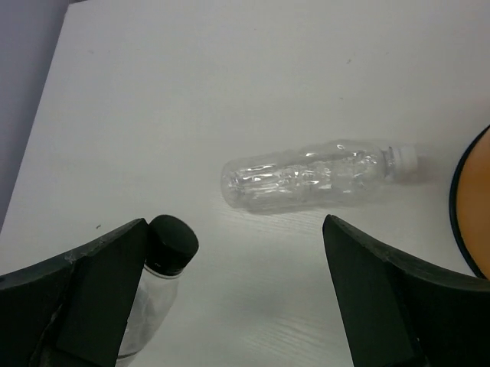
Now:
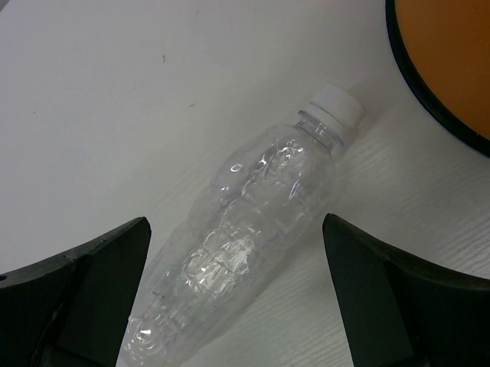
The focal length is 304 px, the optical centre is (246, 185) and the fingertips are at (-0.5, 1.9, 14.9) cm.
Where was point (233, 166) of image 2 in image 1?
[339, 145]
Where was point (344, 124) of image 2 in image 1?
[403, 168]
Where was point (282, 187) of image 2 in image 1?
[352, 171]
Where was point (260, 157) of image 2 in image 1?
[355, 151]
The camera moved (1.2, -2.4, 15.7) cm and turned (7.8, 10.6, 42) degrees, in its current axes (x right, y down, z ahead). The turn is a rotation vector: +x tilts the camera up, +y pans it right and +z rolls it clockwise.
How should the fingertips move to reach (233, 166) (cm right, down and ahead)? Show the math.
In image 1: (339, 145)
Lens distortion: small, but the parallax is too slight for a reliable depth
Depth ≈ 17.3 cm
Right of the camera = (x − centre x) × depth ÷ focal length = (233 − 246) × 17.3 ÷ 304 = -0.7 cm
Down from the camera = (y − centre y) × depth ÷ focal length = (166 − 185) × 17.3 ÷ 304 = -1.1 cm
Offset = (right, down, depth) − fingertips = (-0.7, -1.1, 17.3) − (-0.5, 1.9, 14.9) = (-0.2, -3.0, 2.4) cm
Would closing now pinch that exact spot? no
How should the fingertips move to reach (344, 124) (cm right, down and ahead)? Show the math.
In image 1: (403, 168)
Lens distortion: small
Without the rotation = (403, 168) rotated by (-7.8, -10.6, -42) degrees = (307, 132)
Shift in x = 307 − 344 = -37 px
Pixels from centre = 307 − 246 = 61 px
Depth = (focal length × move right − pixels from centre × move ahead) ÷ shift = (304 × 1.2 − 61 × 15.7) ÷ (-37) = (364.8 − 957.7) ÷ (-37) = -592.9 ÷ (-37) = 16.0 cm
Right of the camera = (x − centre x) × depth ÷ focal length = (344 − 246) × 16.0 ÷ 304 = 5.2 cm
Down from the camera = (y − centre y) × depth ÷ focal length = (124 − 185) × 16.0 ÷ 304 = -3.2 cm
Offset = (right, down, depth) − fingertips = (5.2, -3.2, 16.0) − (-0.5, 1.9, 14.9) = (5.7, -5.1, 1.1) cm
Would closing now pinch that exact spot? no
